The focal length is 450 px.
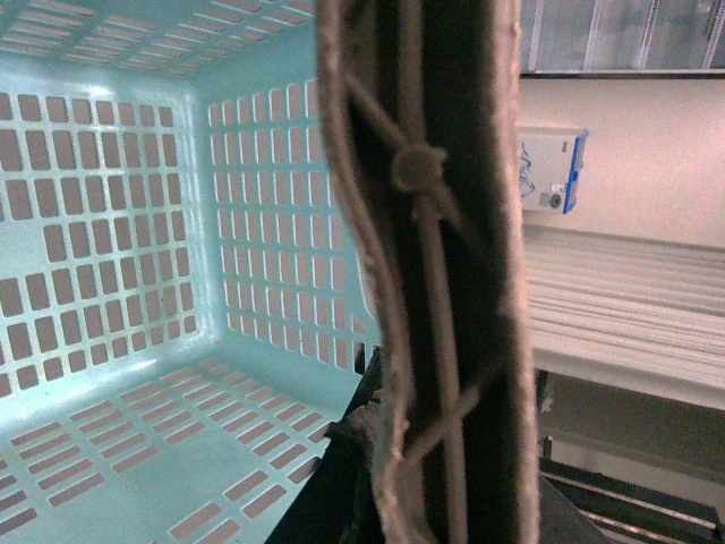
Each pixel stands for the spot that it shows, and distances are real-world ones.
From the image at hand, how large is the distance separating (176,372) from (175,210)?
0.393ft

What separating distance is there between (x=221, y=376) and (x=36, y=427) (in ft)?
0.375

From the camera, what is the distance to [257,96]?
0.279 metres

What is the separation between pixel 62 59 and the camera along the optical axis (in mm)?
251

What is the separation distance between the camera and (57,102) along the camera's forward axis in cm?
25.7

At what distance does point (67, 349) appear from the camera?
287 mm

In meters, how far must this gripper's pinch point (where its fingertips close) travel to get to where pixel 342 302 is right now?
0.185

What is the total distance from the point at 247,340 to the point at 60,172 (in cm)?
16.5

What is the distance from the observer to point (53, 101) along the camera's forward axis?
0.838 feet

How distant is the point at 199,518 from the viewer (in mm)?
225

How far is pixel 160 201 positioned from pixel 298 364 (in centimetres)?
15.0

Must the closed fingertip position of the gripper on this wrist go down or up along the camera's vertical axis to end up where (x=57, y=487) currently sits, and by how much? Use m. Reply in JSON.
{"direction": "down", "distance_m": 0.089}

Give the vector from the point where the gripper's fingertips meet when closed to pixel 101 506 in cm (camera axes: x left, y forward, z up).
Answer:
(14.1, 12.6, -9.4)

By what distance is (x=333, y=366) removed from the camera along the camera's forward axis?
0.302 meters

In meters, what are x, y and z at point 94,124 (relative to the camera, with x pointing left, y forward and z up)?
(0.163, 0.274, 0.094)

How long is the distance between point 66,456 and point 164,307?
113 mm

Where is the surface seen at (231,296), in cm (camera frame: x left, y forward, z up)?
(10.0, 34.7, -1.4)

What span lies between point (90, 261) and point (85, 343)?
5.5cm

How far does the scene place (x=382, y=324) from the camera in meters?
0.077

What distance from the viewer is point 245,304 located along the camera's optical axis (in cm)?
34.2

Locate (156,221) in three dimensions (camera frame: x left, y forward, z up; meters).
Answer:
(0.144, 0.315, 0.040)
